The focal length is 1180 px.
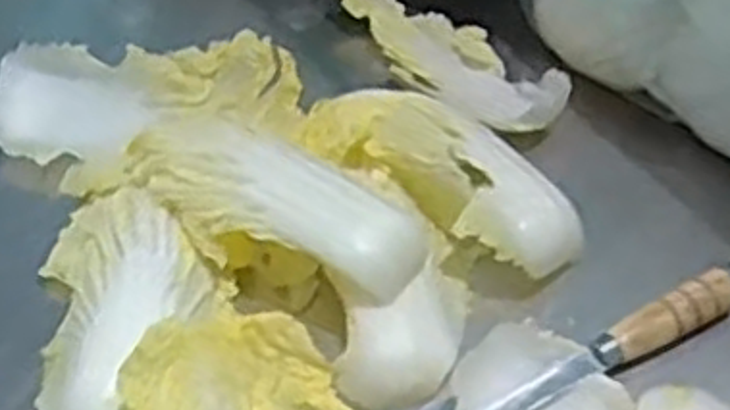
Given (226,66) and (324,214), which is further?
(226,66)

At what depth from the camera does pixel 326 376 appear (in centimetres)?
64.3

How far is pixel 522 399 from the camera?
2.122 ft

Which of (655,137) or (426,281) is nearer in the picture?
(426,281)

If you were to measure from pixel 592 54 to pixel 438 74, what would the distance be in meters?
0.105

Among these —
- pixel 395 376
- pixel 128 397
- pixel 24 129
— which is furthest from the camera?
pixel 24 129

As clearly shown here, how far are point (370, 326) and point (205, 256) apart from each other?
0.344ft

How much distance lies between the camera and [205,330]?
644 millimetres

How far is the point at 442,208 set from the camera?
0.719m

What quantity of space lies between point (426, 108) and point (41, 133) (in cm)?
25.8

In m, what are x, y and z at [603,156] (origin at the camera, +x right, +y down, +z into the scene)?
(0.159, -0.032, 0.789)

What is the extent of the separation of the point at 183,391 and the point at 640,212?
0.324 meters

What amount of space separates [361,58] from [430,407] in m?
0.283

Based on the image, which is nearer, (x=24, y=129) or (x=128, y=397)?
(x=128, y=397)

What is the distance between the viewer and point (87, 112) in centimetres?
78.5

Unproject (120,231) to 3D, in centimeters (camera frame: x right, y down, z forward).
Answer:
(-14.4, 1.6, 69.1)

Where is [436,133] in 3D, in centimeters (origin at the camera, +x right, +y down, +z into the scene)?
(4.3, -4.3, 72.1)

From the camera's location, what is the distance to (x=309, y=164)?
684 millimetres

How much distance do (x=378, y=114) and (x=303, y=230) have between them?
0.103 metres

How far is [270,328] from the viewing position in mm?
648

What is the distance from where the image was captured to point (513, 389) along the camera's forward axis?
2.133 ft

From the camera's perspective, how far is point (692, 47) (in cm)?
72.9

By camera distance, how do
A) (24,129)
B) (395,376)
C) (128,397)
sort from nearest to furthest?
(128,397)
(395,376)
(24,129)
